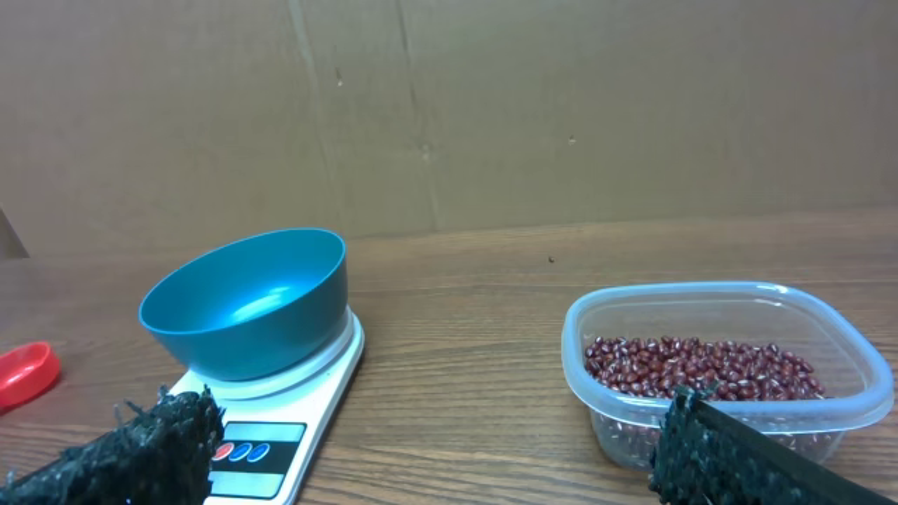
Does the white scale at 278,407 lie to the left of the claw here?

Yes.

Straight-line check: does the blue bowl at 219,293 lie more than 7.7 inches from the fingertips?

Yes.

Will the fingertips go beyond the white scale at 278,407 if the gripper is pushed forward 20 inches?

Yes.

